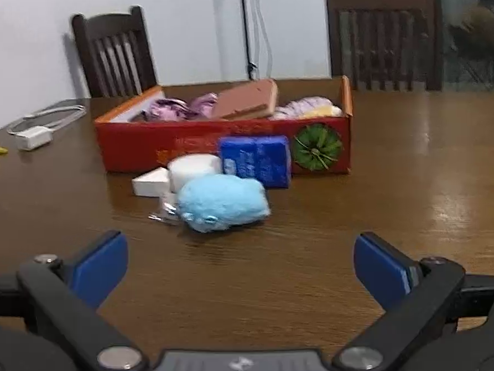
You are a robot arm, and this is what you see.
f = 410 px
Tip to tip, the blue plush toy measures about eight centimetres.
Seen from the camera, the blue plush toy lies at a depth of thirty-eight centimetres.
The segment joining the blue plush toy at [218, 201] and the red cardboard box at [131, 147] has a length of twenty centimetres.
In camera coordinates, the red cardboard box has a depth of fifty-two centimetres.
